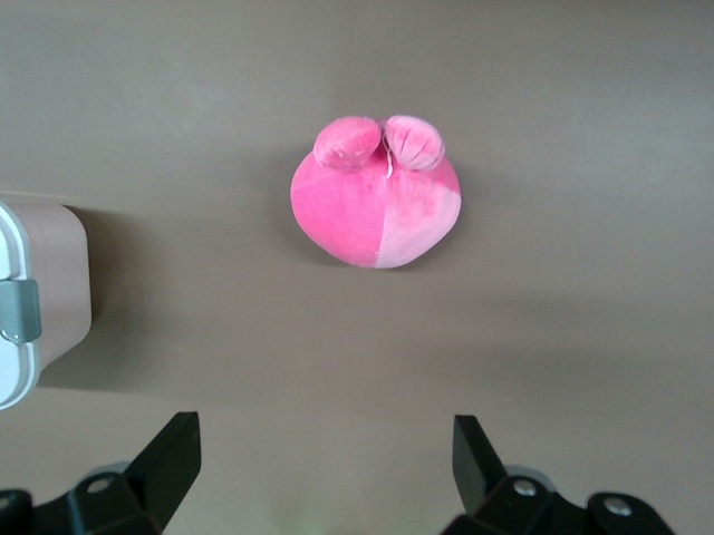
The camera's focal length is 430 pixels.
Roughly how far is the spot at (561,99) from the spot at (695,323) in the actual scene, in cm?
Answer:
34.7
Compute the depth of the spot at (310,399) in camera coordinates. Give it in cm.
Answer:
60.4
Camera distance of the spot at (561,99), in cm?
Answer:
51.7
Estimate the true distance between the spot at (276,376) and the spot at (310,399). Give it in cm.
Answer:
5.9
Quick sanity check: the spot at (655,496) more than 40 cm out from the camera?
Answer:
Yes.
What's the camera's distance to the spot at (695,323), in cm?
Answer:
56.7
